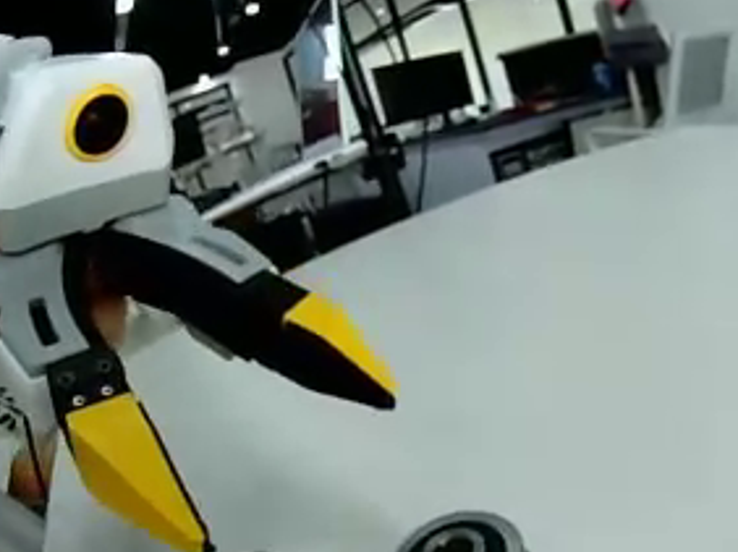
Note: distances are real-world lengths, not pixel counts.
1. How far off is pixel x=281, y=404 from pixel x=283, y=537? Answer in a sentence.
The direct distance between pixel x=283, y=537 and pixel x=281, y=404 works out to 4.8in.
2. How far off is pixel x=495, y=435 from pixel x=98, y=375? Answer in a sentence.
The direct distance between pixel x=98, y=375 and pixel x=495, y=435 works out to 6.4in.
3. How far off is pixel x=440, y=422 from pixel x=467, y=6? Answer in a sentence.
The direct distance between pixel x=467, y=6 and pixel x=440, y=422 works out to 167.1in.
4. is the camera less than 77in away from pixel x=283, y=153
No
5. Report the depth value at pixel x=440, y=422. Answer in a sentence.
Seen from the camera, pixel x=440, y=422 lies at a depth of 9.9in.
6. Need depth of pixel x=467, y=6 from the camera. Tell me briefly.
In camera coordinates, pixel x=467, y=6 has a depth of 151.7in.
